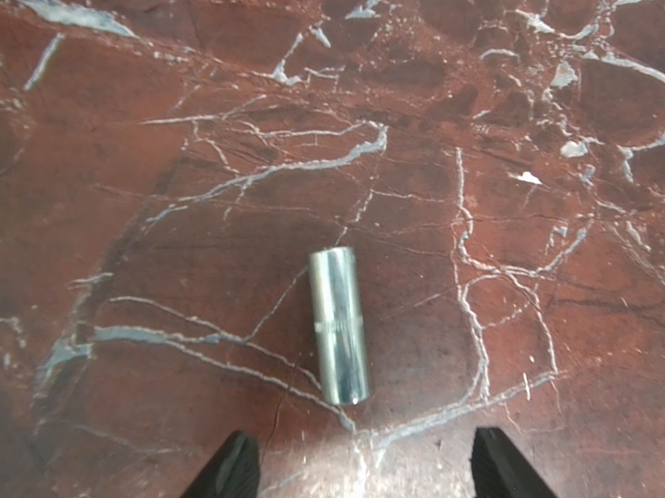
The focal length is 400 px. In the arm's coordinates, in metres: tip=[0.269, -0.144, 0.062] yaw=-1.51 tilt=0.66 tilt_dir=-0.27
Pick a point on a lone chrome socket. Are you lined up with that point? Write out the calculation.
Lone chrome socket: pixel (340, 326)
Spot straight below the gripper: (337, 402)
Offset right in the picture: about 0.001 m
Offset up in the picture: about 0.023 m
Picture right, in the arm's axes = (cos(yaw), sin(yaw)) = (cos(-1.51), sin(-1.51)) = (0.061, -0.998)
Picture up, in the arm's axes = (-sin(yaw), cos(yaw)) = (0.998, 0.061)
Move = offset right * picture right + offset up * picture up = 0.001 * (0.061, -0.998) + 0.023 * (0.998, 0.061) = (0.023, 0.000) m
Goal = tip + move = (0.269, -0.144) + (0.023, 0.000) = (0.292, -0.144) m
Length of the move = sqrt(0.023^2 + 0.000^2) = 0.023 m
Lined up (within 0.02 m)? 0.023 >= 0.02, so no
